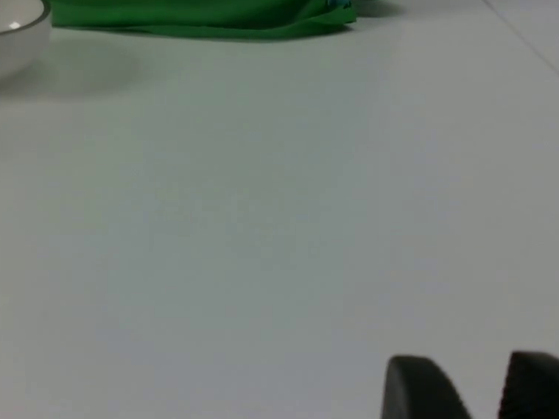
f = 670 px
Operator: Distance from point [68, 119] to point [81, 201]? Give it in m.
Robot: 0.106 m
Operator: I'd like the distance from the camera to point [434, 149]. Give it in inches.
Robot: 18.6 in
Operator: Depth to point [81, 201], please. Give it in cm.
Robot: 39.4 cm
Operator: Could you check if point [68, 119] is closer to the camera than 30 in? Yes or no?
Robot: Yes
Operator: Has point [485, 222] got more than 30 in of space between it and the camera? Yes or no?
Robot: No
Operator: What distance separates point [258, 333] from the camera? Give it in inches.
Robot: 12.4 in
